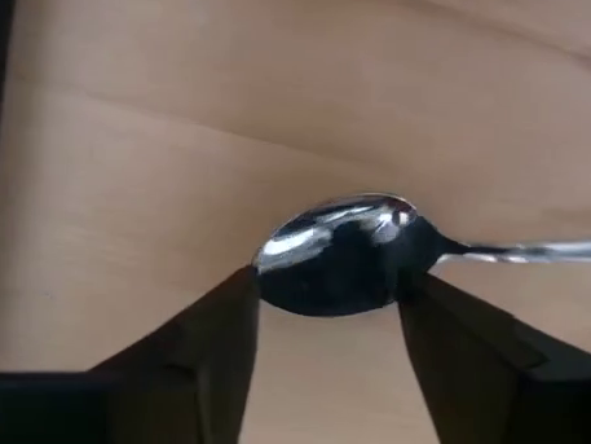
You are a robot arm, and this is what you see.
Your fingertips get to the spoon seen at x=351, y=253 if you move the hand 0.2 inches right, 0.3 inches up and 0.2 inches forward.
